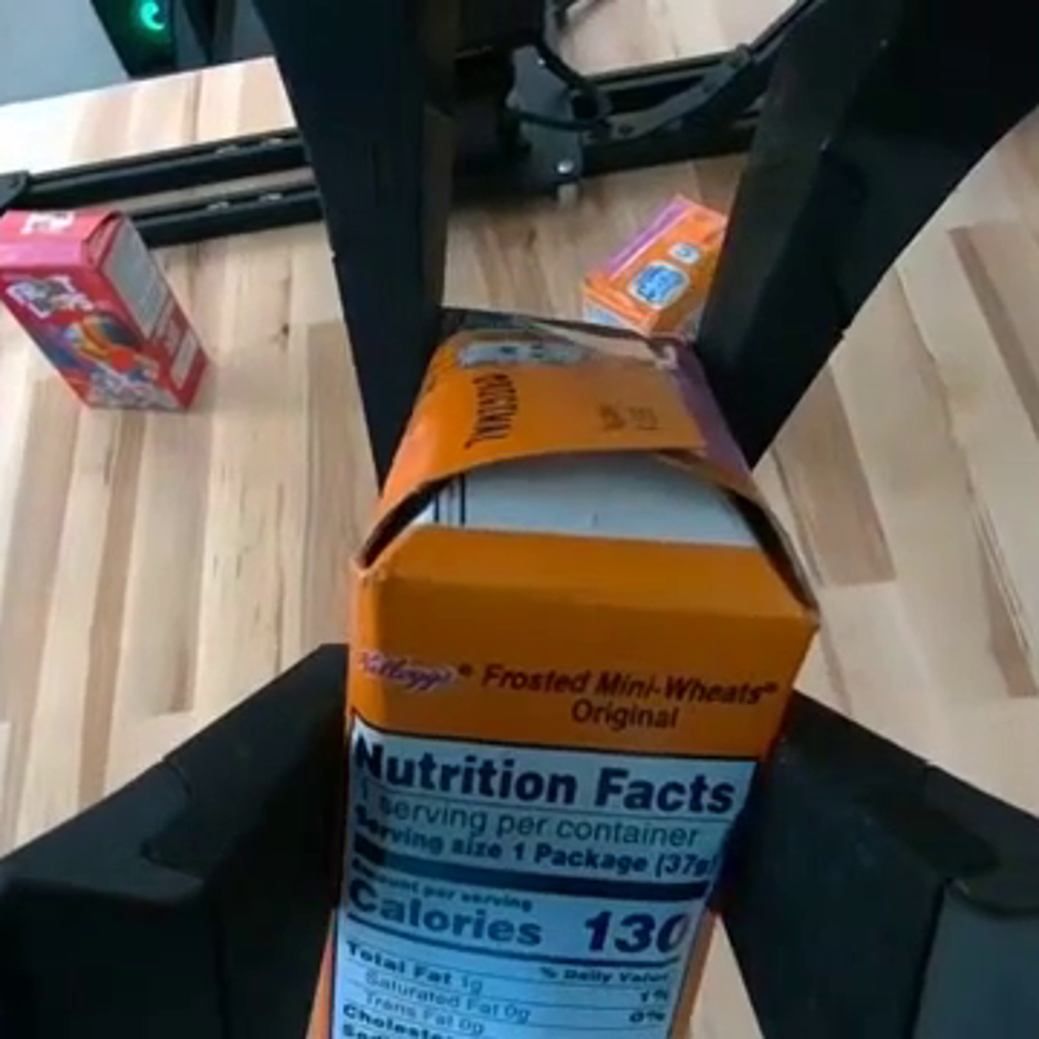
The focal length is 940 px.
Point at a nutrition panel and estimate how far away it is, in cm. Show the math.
Location: (414, 795)
Edges: (344, 877), (705, 918)
Size in the image = sqrt((705 - 344)^2 + (918 - 877)^2) = 363 px
Real size ≈ 3.4 cm
Distance = focal length * real size / size in the image = 940 * 3.4 / 363 = 8.8 cm
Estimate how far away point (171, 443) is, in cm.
56.3
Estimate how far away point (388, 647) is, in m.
0.07
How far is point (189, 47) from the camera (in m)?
1.90
